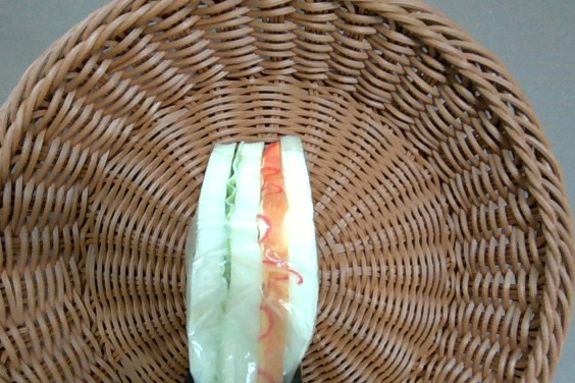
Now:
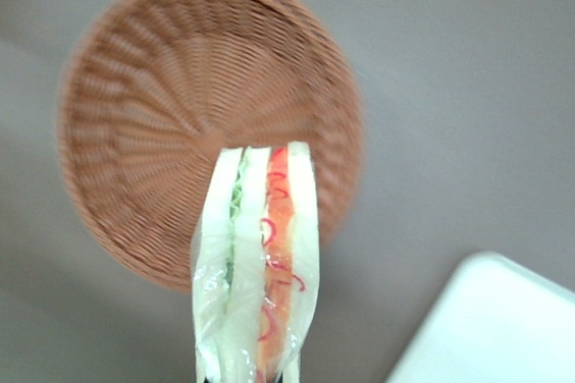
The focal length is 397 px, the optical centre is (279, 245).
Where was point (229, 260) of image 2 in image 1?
moved
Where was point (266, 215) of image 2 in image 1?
moved
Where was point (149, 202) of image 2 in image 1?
[125, 339]
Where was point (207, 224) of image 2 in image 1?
moved
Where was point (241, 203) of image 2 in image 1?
moved
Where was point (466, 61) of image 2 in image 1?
out of view
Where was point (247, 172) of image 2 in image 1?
moved
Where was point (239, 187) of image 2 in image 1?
moved
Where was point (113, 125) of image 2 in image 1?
[94, 192]
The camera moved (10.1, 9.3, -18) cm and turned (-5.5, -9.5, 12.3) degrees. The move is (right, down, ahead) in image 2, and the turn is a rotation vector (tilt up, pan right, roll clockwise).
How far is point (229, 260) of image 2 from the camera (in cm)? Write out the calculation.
In image 1: it moved, so can't triangulate
Estimated depth ≈ 15.2 cm
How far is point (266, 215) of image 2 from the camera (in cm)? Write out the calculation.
In image 1: it moved, so can't triangulate
Estimated depth ≈ 16.6 cm
